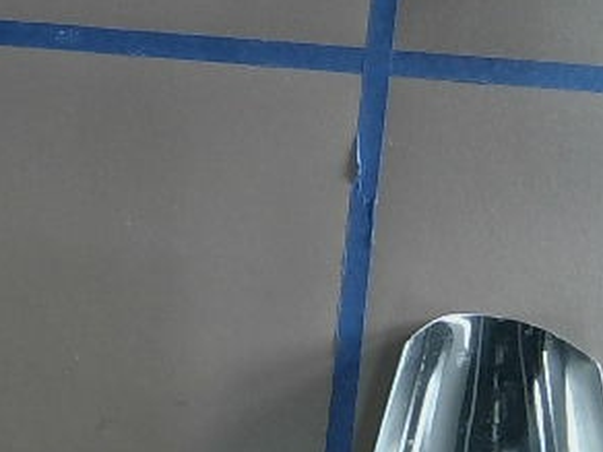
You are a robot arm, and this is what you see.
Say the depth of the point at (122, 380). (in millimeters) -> 363 mm
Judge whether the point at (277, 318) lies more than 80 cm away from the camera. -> No
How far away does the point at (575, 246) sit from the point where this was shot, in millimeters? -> 372 mm
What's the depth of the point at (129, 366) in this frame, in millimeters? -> 363 mm
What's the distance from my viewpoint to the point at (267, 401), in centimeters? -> 36.5 cm
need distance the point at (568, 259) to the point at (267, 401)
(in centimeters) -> 12.5 cm
